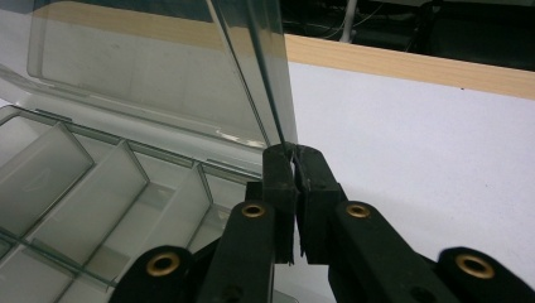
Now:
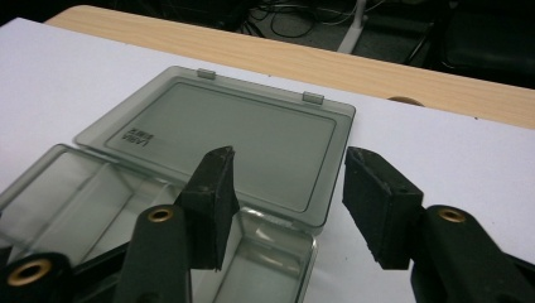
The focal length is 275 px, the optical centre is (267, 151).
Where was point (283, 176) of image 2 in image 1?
hidden
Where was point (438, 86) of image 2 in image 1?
[423, 67]
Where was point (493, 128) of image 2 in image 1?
[481, 97]
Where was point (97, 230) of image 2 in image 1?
[47, 200]
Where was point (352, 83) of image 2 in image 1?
[335, 65]
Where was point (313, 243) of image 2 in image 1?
hidden
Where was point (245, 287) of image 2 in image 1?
hidden
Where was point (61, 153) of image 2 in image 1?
[12, 117]
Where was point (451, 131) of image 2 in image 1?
[437, 101]
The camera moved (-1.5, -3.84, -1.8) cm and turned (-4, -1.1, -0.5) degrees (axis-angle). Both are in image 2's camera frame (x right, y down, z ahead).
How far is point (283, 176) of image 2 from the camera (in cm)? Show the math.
In image 1: hidden, so can't triangulate
Depth ≈ 22.0 cm
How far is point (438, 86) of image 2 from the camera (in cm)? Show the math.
In image 1: (423, 67)
Lens distortion: small
Without the rotation = (423, 67) rotated by (4, 1.1, 0.5) degrees = (435, 46)
Shift in y = 46 - 86 = -40 px
Pixels from centre = 46 - 151 = -105 px
Depth = (focal length · move down - pixels from centre · move ahead) / shift = (275 · (-3.84) - (-105) · (-1.8)) / (-40) = (-1056 - 189) / (-40) = -1245 / (-40) = 31.1 cm
